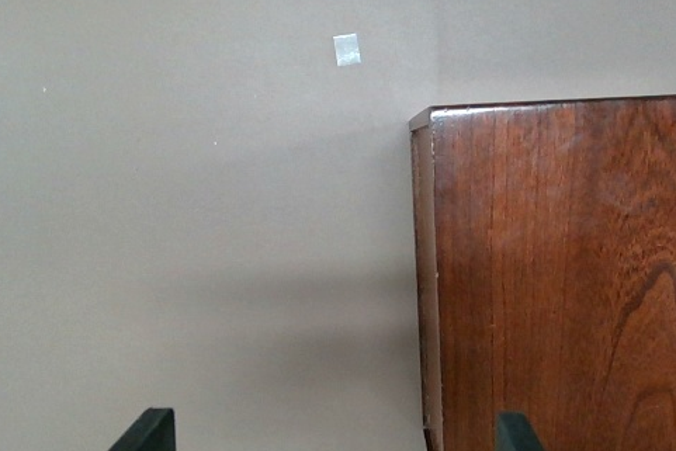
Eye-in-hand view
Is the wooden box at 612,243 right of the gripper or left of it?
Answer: Right.
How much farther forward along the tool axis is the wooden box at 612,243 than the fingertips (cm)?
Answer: 20.6 cm.
